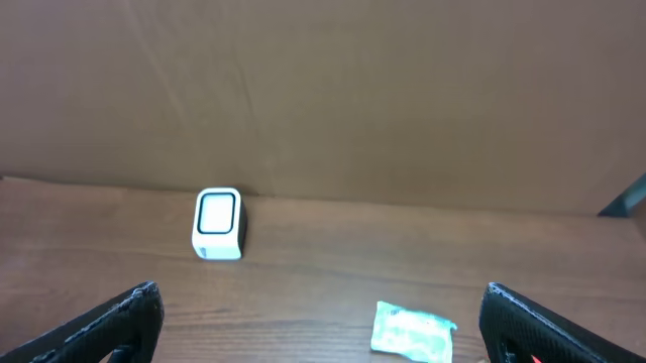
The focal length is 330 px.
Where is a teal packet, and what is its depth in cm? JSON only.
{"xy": [412, 331], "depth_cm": 52.1}
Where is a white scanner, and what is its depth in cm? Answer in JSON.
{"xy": [217, 224], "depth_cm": 63.0}
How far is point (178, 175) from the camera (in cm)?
75.8
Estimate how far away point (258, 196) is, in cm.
75.4
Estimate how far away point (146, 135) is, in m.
0.664
